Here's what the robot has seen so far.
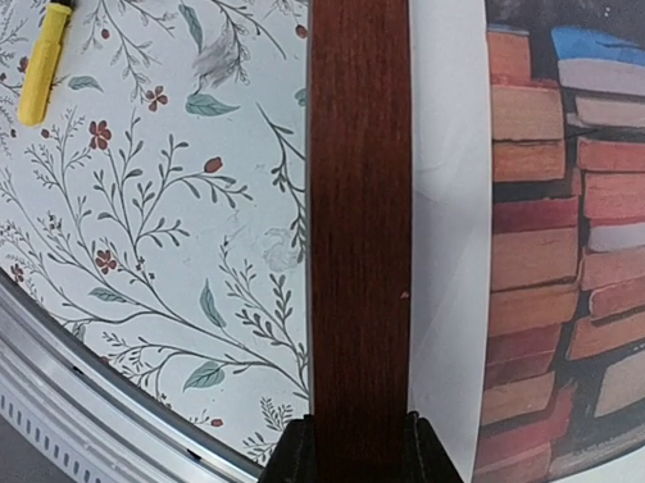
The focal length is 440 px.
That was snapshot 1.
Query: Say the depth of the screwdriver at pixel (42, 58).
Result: 22.5 cm
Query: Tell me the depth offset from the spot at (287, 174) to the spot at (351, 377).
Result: -13.1 cm
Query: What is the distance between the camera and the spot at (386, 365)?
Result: 9.0 cm
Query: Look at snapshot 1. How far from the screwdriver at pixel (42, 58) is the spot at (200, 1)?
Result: 11.3 cm
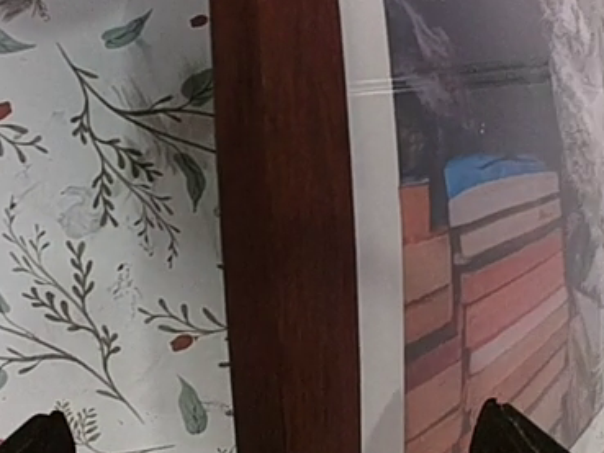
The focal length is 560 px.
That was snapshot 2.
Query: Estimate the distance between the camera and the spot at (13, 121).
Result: 21.9 cm
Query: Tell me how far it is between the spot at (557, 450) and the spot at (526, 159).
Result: 10.6 cm
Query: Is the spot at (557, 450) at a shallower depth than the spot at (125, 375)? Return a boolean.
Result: true
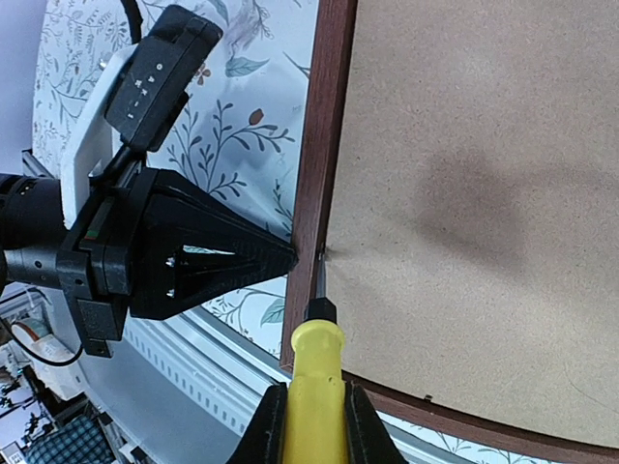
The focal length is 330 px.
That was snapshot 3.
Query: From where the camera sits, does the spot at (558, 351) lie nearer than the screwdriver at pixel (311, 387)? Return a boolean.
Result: false
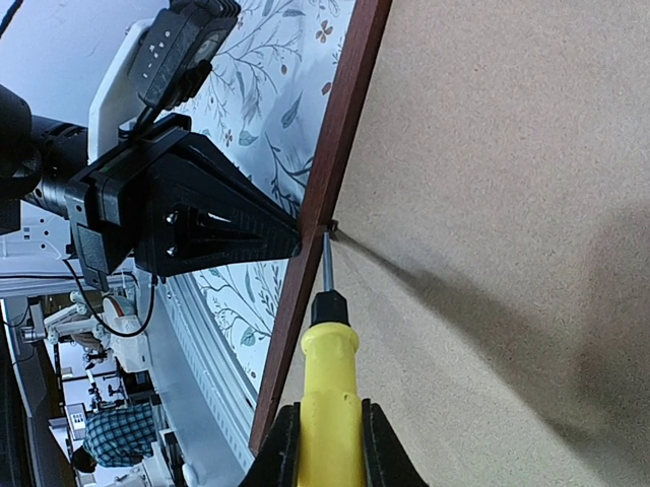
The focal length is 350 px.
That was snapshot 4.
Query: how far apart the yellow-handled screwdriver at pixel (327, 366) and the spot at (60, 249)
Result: 47.5 cm
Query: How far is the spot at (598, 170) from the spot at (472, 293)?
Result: 5.8 cm
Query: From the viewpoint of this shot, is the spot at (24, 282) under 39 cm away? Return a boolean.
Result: false
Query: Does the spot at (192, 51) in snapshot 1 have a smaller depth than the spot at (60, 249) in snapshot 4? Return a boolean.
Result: true
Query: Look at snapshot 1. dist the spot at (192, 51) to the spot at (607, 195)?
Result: 22.6 cm
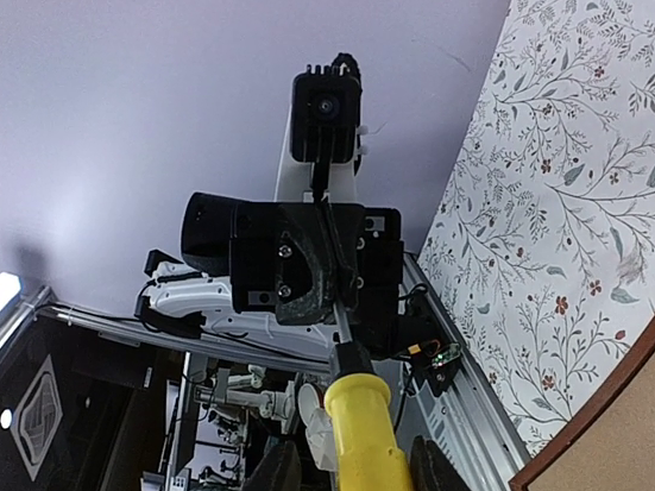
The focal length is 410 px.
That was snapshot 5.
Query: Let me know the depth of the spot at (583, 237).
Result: 33.8 cm
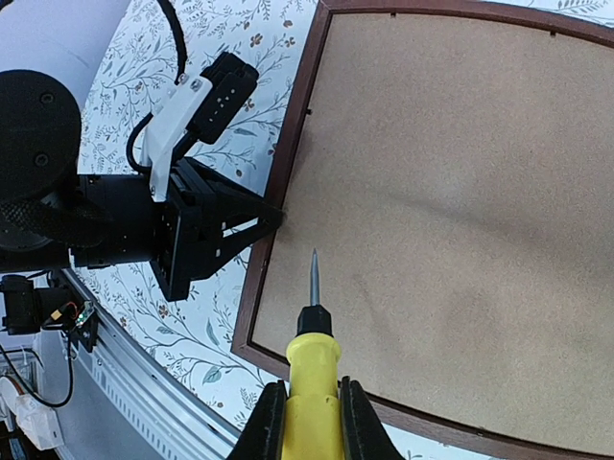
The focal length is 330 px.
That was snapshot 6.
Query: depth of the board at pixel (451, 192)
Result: 20.8 cm
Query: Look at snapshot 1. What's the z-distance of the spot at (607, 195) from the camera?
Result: 17.0 cm
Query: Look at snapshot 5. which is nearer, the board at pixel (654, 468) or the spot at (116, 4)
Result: the board at pixel (654, 468)
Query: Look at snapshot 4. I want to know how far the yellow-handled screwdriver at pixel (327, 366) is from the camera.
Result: 9.2 cm
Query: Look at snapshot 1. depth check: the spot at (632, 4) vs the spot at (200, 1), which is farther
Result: the spot at (200, 1)
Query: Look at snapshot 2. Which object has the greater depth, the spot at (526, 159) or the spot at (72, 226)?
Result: the spot at (72, 226)
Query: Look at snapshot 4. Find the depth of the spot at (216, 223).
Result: 18.7 cm
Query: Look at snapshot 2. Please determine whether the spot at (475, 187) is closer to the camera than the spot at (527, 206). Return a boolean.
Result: true
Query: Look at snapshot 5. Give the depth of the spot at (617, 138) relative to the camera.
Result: 30.6 cm
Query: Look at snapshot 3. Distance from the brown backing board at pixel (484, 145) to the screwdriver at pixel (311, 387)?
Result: 11.4 cm
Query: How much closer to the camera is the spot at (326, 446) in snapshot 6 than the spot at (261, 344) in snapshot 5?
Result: 76.0 cm
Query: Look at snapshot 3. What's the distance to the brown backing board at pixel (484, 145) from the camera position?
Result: 12.3 cm
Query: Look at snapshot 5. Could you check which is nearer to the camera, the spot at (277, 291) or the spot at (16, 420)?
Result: the spot at (277, 291)
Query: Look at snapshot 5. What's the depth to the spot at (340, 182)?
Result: 23.8 cm
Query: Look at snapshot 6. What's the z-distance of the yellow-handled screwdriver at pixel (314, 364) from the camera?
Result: 9.5 cm
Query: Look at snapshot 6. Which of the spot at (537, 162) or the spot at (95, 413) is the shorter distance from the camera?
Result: the spot at (537, 162)
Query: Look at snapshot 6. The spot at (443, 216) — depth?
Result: 20.9 cm
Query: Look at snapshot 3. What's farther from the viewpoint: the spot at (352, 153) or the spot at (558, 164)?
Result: the spot at (352, 153)
